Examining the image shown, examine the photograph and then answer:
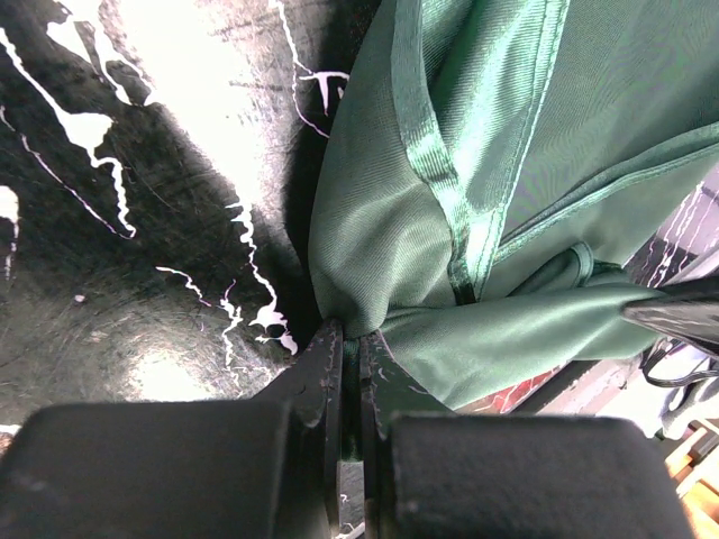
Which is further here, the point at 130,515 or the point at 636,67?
the point at 636,67

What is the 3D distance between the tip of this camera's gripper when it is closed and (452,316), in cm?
4.1

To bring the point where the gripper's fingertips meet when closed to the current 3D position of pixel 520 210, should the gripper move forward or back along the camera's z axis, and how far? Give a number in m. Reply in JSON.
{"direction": "forward", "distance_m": 0.030}

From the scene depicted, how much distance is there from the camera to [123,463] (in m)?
0.031

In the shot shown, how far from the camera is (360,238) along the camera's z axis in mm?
125

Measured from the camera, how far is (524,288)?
0.675 feet

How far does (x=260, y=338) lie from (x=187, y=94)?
75 millimetres

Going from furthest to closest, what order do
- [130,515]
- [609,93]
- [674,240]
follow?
[674,240] > [609,93] > [130,515]

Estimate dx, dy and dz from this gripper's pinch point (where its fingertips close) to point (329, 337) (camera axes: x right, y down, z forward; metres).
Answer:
(-0.007, -0.001, -0.026)

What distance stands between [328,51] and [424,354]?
106mm

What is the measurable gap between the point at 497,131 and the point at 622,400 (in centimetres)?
46.2

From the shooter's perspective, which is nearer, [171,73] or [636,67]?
[171,73]

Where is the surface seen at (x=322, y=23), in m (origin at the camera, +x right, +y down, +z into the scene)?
(-0.009, -0.056, 0.098)

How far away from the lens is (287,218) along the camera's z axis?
120 mm

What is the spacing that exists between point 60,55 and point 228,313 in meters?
0.072

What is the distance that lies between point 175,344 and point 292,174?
0.057 meters

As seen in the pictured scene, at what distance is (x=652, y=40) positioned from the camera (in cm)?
16.7

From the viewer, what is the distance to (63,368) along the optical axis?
0.350ft

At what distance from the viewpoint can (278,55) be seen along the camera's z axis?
0.096 m

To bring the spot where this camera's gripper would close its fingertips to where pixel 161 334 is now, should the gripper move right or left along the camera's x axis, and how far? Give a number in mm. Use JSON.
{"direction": "left", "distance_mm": 52}

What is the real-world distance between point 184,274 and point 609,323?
0.683 ft

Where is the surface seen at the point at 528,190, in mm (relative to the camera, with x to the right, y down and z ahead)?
(67, -33, 174)

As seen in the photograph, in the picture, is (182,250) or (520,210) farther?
(520,210)

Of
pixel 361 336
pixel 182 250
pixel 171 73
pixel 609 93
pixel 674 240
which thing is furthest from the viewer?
pixel 674 240

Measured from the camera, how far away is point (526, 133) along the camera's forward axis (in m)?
0.141

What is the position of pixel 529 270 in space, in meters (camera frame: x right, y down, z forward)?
(0.079, -0.002, 0.206)

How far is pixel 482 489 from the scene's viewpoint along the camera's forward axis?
0.129 ft
